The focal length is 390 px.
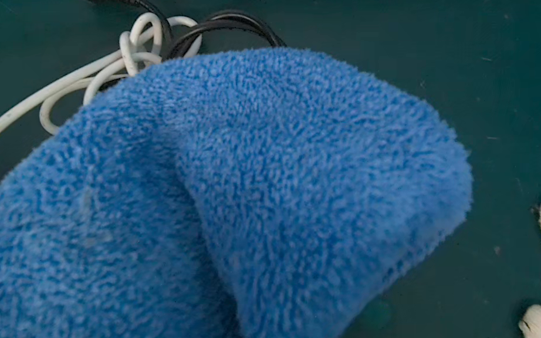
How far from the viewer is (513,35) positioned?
342 mm

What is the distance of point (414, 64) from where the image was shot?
338mm

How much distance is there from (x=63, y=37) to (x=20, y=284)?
32.3cm

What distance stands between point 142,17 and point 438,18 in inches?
10.22

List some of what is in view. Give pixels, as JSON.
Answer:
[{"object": "blue cloth", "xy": [190, 205]}]

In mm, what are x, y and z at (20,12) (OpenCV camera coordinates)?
(-237, -139, 356)

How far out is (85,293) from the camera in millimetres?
91

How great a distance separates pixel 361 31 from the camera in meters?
0.35

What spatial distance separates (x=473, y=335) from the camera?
285mm

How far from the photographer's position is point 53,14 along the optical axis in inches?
13.94

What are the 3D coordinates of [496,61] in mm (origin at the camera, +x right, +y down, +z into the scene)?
(196, -88, 337)

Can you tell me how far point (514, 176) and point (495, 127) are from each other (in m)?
0.04

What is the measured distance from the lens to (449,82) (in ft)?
1.09

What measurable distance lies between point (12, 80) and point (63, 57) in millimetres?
47

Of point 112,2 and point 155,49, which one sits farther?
point 112,2

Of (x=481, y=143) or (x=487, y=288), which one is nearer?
(x=487, y=288)

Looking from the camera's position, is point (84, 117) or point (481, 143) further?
point (481, 143)

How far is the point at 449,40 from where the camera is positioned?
0.34 meters
